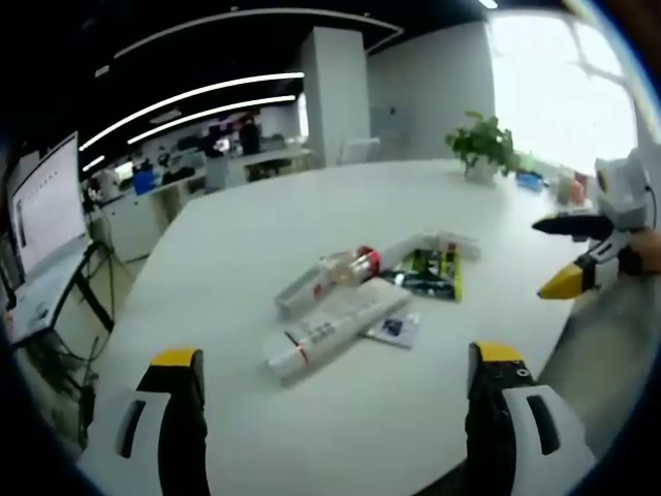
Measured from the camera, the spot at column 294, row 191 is 2.6 ft away.
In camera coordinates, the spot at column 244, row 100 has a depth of 11.6 ft.
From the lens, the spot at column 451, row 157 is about 7.9 ft away.
